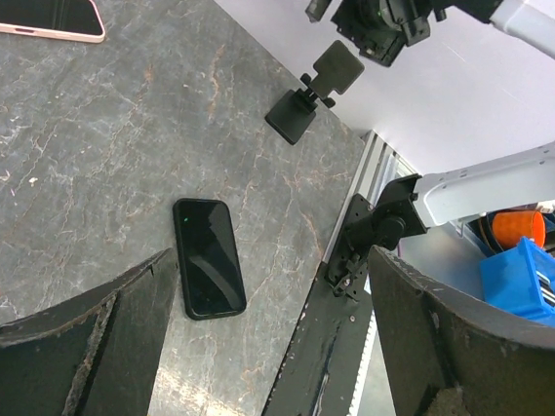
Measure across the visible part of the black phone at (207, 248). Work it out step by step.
True size ≈ 15.2 cm
Edge pixels: (200, 198), (217, 318)
Size in the image = √((217 − 200)² + (318 − 198)²) = 121 px
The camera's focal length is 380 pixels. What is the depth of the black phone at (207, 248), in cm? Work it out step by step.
Depth = focal length × true size / size in the image = 380 × 15.2 / 121 = 47.7 cm
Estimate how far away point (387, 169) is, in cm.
80.7
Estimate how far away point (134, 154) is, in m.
0.478
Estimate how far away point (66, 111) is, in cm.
45.1
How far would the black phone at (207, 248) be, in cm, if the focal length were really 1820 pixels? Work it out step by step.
Depth = focal length × true size / size in the image = 1820 × 15.2 / 121 = 228.6 cm
